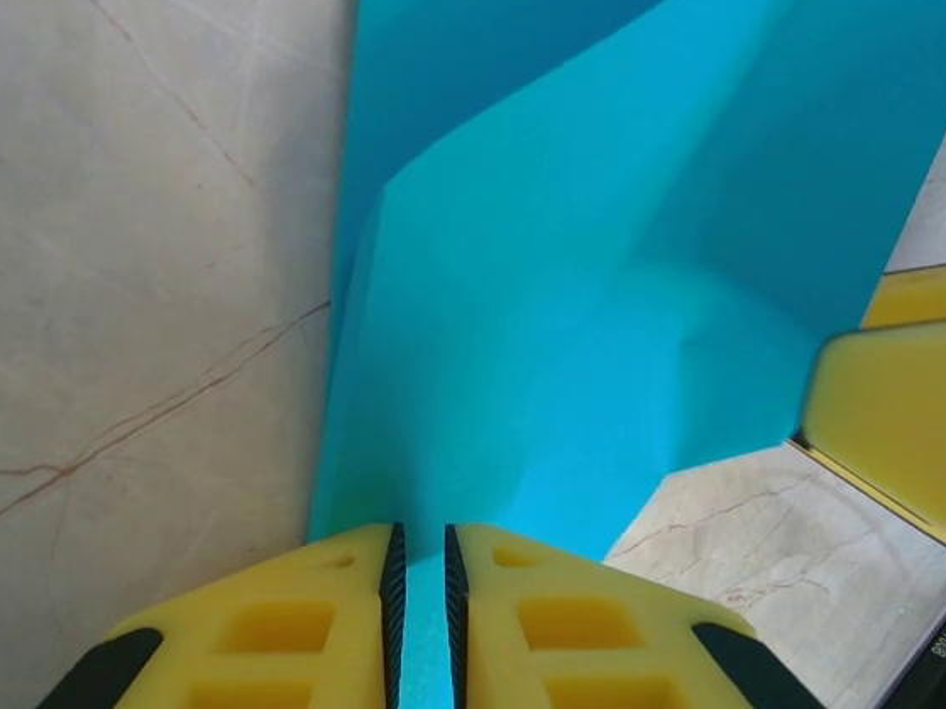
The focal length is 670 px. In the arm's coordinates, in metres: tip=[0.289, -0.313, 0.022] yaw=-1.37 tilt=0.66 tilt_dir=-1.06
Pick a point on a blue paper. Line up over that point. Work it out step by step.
Blue paper: pixel (649, 120)
Where the gripper would land: (415, 549)
Error right in the image ≈ 0.041 m
Error up in the image ≈ 0.058 m
Image right, in the arm's axes = (cos(yaw), sin(yaw)) = (cos(-1.37), sin(-1.37)) = (0.199, -0.980)
Image up, in the arm's axes = (-sin(yaw), cos(yaw)) = (0.980, 0.199)
Move = error right × image right + error up × image up = 0.041 × (0.199, -0.980) + 0.058 × (0.980, 0.199) = (0.065, -0.029) m
New position = tip + move = (0.289, -0.313) + (0.065, -0.029) = (0.354, -0.342) m
Length of the move = √(0.065² + (-0.029)²) = 0.071 m
Lined up already (within 0.02 m)? 0.071 ≥ 0.02, so no
